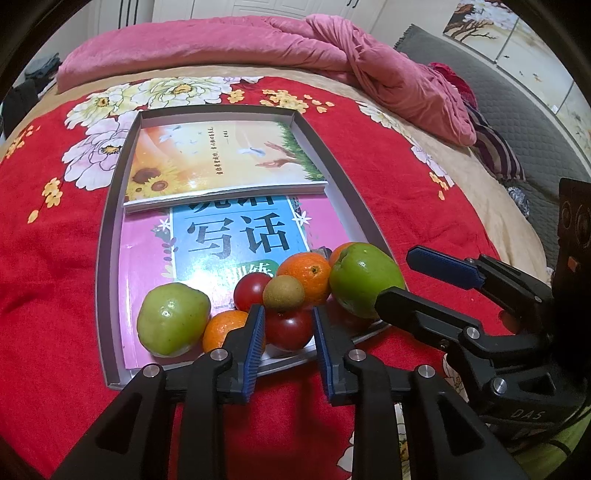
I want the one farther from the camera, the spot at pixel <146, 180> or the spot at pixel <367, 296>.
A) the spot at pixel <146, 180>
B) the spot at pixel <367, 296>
A)
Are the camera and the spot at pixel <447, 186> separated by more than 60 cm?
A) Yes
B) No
B)
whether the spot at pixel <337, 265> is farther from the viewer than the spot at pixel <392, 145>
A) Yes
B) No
B)
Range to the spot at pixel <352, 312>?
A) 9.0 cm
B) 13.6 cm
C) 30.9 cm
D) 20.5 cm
B)
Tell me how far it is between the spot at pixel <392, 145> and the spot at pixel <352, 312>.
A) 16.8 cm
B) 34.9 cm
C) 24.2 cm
B)
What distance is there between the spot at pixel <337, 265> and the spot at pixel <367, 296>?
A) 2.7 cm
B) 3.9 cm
A)
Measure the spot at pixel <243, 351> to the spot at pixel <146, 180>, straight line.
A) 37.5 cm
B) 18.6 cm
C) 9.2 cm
B)
